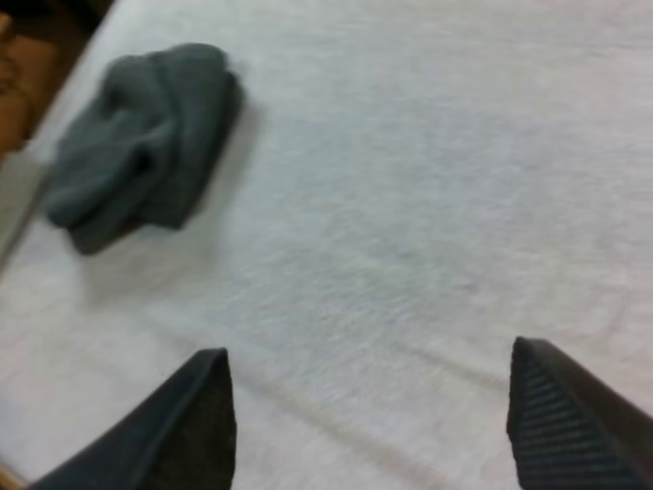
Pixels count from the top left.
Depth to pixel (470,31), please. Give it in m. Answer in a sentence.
Relative to the camera, pixel (470,31) sits at a depth of 0.508 m.
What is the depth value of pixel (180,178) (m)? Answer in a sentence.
The camera sees pixel (180,178) at a depth of 0.529 m.
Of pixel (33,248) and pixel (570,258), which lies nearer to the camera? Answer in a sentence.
When pixel (33,248) and pixel (570,258) are compared by distance to the camera, the closer is pixel (570,258).
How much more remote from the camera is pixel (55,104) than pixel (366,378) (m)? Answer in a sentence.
From the viewpoint, pixel (55,104) is farther than pixel (366,378) by approximately 0.285 m.
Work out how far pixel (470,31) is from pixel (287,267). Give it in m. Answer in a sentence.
The estimated distance from pixel (287,267) to pixel (470,31) is 0.243 m.
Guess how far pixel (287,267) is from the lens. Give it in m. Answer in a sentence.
Pixel (287,267) lies at roughly 0.498 m from the camera.
